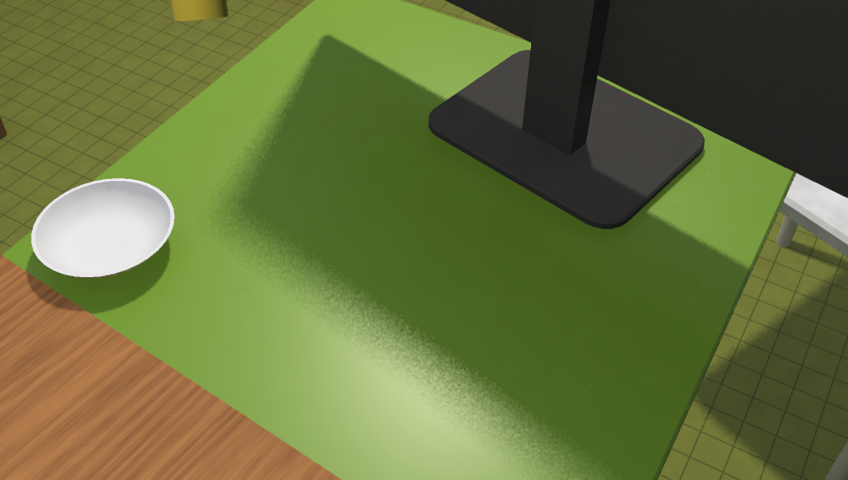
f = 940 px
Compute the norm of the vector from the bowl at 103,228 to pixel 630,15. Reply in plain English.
Measured point to point, the bowl at 103,228 and pixel 630,15 are 46.8 centimeters apart.
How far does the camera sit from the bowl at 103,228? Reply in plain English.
The depth at the bowl at 103,228 is 78.9 centimeters.
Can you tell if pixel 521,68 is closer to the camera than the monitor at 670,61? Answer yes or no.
no
